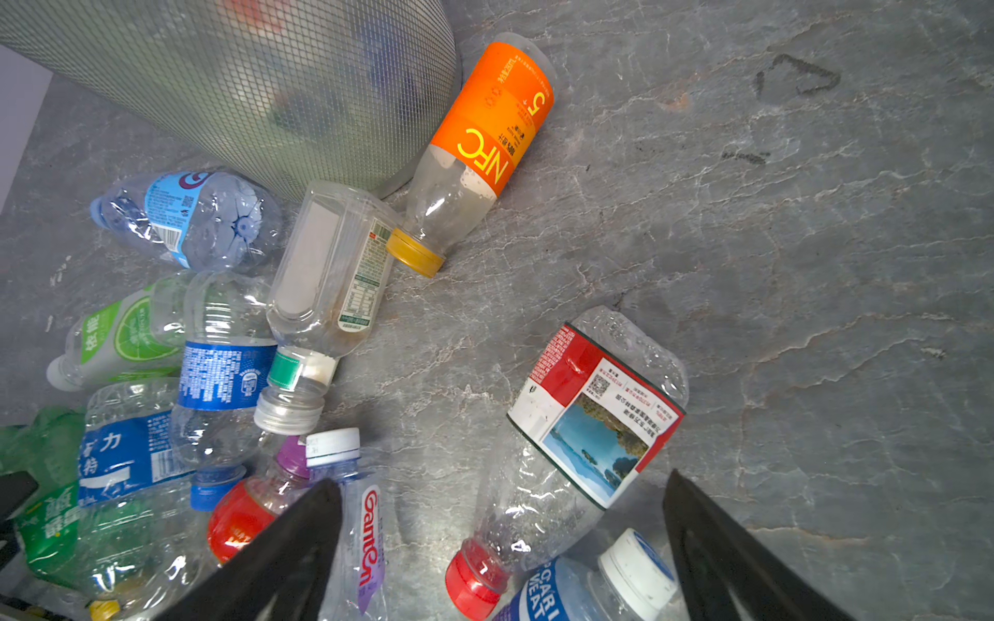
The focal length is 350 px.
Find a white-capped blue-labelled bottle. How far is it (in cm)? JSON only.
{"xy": [626, 591], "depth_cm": 16.4}
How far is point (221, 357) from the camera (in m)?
0.238
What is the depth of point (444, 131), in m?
0.229
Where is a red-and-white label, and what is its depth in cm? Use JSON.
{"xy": [598, 419], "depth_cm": 18.6}
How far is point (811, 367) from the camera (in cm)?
20.2
